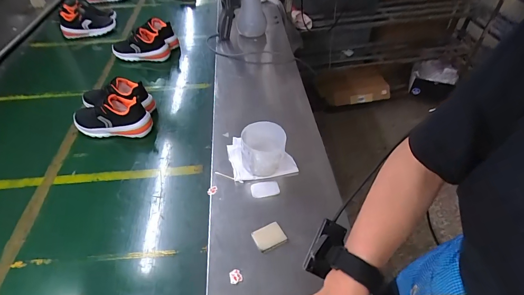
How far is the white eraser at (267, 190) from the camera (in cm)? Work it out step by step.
Opposite edges: (251, 191), (279, 187)
Physical span ≈ 5.9 cm
Apparent span = √((279 - 251)² + (191 - 187)²) = 28 px
Focal length ≈ 300 px
Depth = focal length · physical span / apparent span = 300 · 5.9 / 28 = 63.2 cm
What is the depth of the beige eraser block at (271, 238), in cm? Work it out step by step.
Opposite edges: (255, 243), (282, 230)
Physical span ≈ 5.7 cm
Apparent span = √((282 - 255)² + (243 - 230)²) = 30 px
Depth = focal length · physical span / apparent span = 300 · 5.7 / 30 = 57.0 cm
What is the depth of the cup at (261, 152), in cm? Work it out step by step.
Opposite edges: (263, 121), (263, 176)
Physical span ≈ 12.1 cm
Apparent span = 176 - 121 = 55 px
Depth = focal length · physical span / apparent span = 300 · 12.1 / 55 = 66.0 cm
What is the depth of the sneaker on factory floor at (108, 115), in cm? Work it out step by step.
Opposite edges: (73, 115), (151, 115)
Physical span ≈ 20.7 cm
Apparent span = 151 - 73 = 78 px
Depth = focal length · physical span / apparent span = 300 · 20.7 / 78 = 79.6 cm
